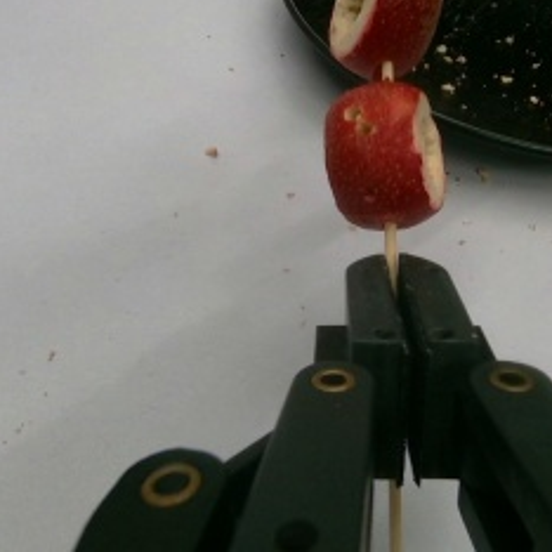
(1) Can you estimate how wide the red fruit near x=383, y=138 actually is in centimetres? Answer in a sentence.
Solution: Width-wise, the red fruit near x=383, y=138 comes in at 2.1cm.
